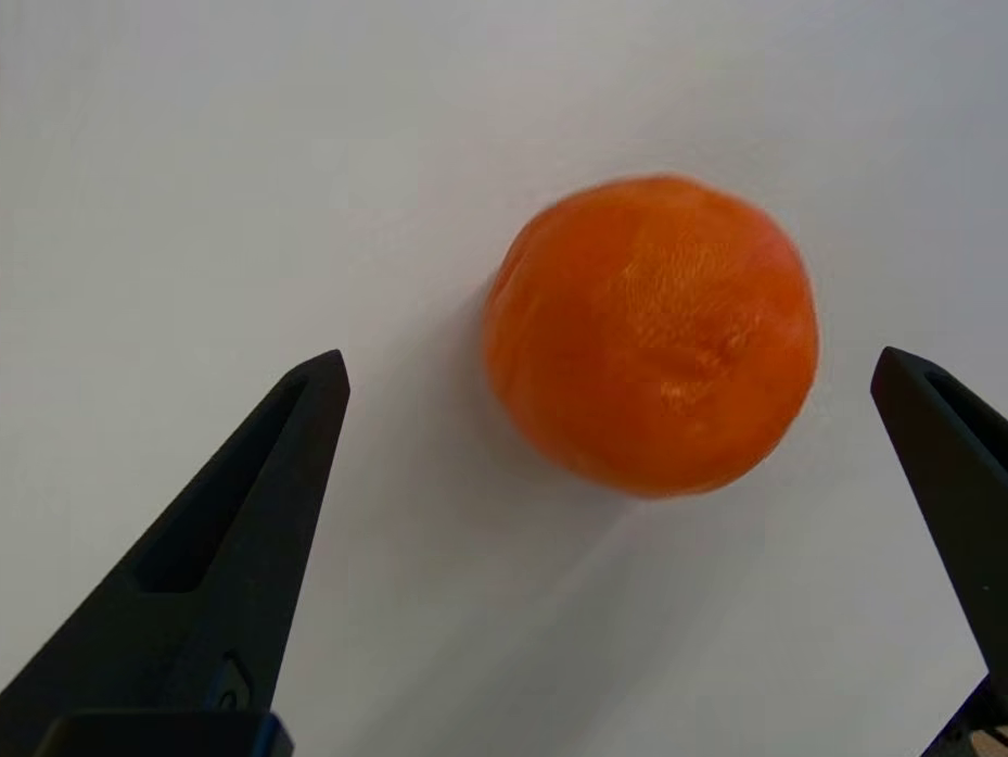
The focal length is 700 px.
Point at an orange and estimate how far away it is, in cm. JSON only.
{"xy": [648, 336], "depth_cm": 13.0}
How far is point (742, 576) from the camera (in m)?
0.222
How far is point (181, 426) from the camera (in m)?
0.175
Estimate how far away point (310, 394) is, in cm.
10.6
